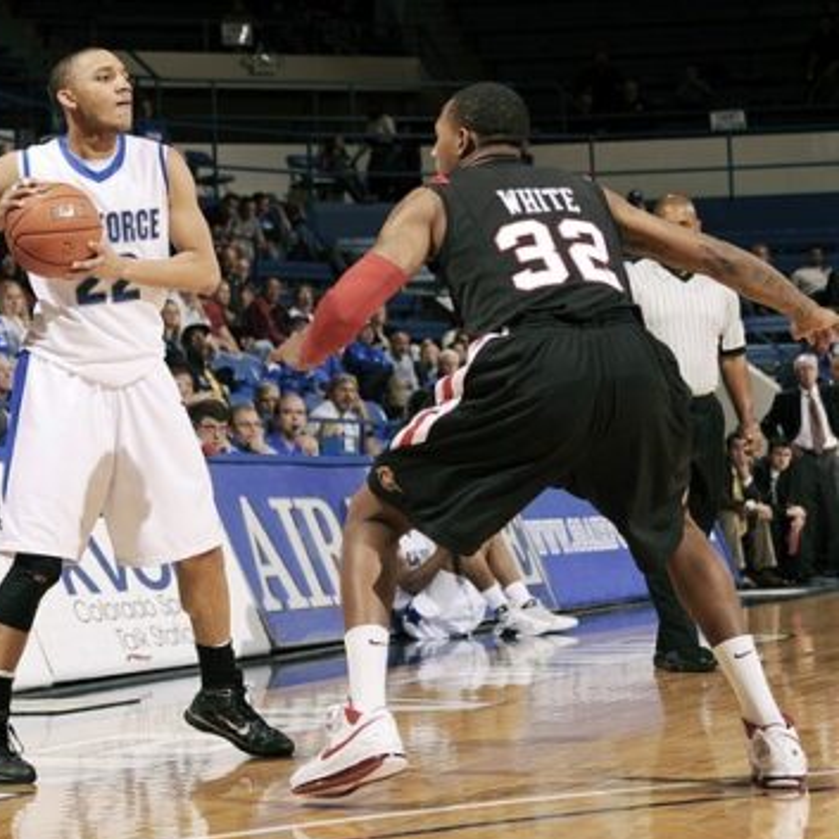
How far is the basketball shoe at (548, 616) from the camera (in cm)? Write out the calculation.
Edge pixels: (521, 605), (571, 630)
Real span across the line of sight: about 30.9 cm
Span in the image = sqrt((571 - 521)^2 + (630 - 605)^2) = 56 px
Focal length: about 2050 px
Depth = focal length * real span / span in the image = 2050 * 30.9 / 56 = 1131.2 cm
